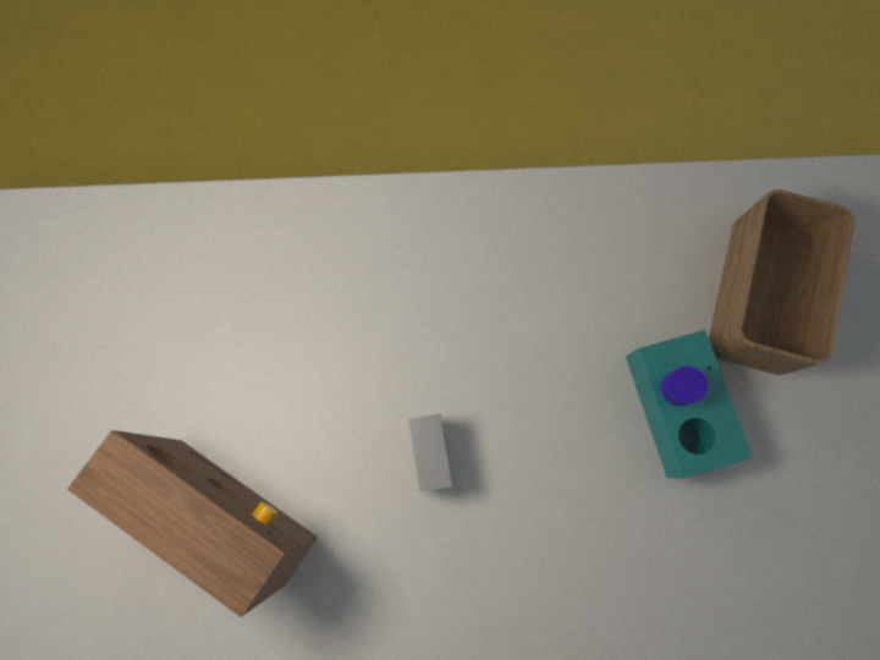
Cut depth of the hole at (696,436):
4.0 centimetres
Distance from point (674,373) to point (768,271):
18.5 centimetres
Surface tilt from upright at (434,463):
90 deg
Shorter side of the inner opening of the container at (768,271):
7.9 centimetres
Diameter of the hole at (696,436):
3.4 centimetres
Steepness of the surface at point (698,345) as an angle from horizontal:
0 deg
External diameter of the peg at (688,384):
3.4 centimetres
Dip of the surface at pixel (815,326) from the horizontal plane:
90 deg
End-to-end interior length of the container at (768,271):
14.9 centimetres
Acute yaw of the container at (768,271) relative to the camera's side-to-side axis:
74 deg
